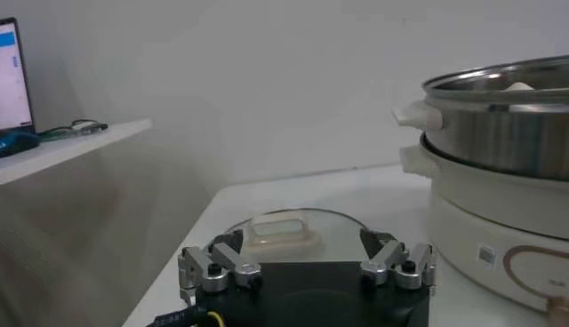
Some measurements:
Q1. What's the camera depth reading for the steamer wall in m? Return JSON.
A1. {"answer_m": 0.257}

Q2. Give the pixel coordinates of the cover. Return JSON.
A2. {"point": [293, 233]}

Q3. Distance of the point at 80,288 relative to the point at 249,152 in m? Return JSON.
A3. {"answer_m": 0.738}

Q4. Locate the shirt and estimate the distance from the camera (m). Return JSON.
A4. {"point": null, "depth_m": null}

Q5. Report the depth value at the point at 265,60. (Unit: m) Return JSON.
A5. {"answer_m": 0.666}

